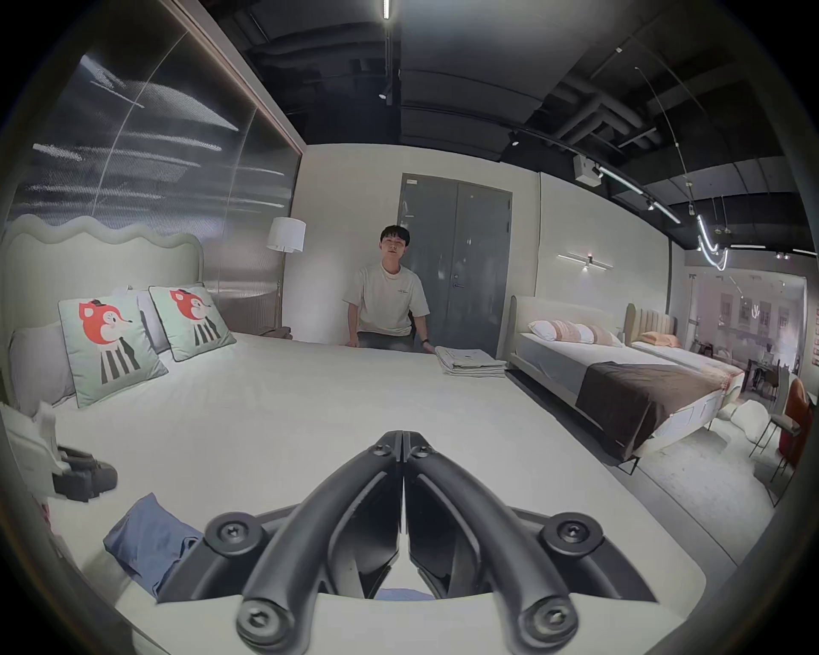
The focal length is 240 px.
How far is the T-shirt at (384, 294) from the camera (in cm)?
156.0
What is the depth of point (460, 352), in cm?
125.5
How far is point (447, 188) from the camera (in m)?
2.657
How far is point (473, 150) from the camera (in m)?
2.472
